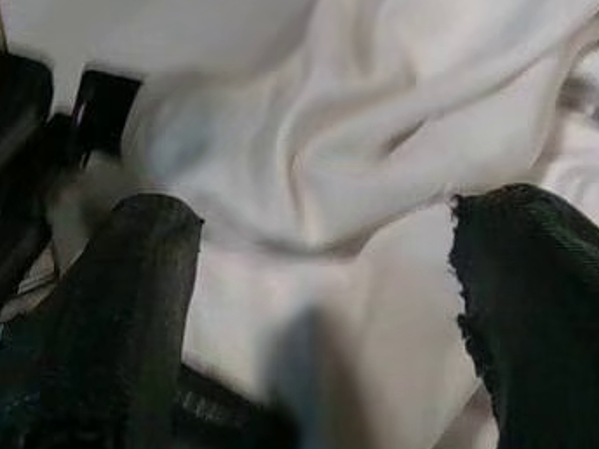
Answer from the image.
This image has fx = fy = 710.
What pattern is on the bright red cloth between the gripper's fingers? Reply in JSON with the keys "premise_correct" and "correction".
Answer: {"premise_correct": false, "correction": "The cloth is plain white or off-white, not bright red."}
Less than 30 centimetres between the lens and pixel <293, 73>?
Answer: yes
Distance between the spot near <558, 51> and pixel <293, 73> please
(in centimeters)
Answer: It's about 6.7 centimetres.
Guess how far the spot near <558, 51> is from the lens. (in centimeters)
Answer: The camera is 17.1 centimetres from the spot near <558, 51>.
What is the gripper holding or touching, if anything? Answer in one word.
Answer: Cloth
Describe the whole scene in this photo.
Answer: Two dark gripper fingers, the right one with a ragged edge, reach in from the bottom of a close-up view. Loosely folded white or off-white cloth fills much of the picture. Some black objects sit at the left side, and parts of the image are blurry.
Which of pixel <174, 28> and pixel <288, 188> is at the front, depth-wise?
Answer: It's pixel <288, 188>.
